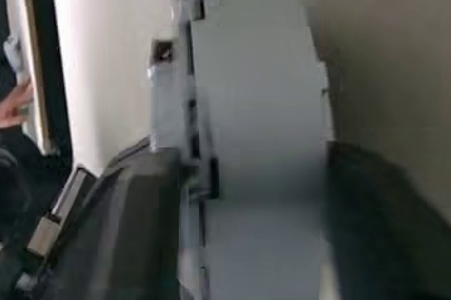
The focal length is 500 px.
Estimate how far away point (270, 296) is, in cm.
10.3
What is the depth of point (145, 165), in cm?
8.7
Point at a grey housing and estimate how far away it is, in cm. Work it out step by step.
Pixel: (256, 146)
Endpoints: (179, 150), (327, 144)
Size in the image = √((327 - 179)² + (150 - 144)²) = 148 px
Actual size ≈ 2.7 cm
Distance = focal length × actual size / size in the image = 500 × 2.7 / 148 = 9.1 cm
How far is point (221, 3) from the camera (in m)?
0.104
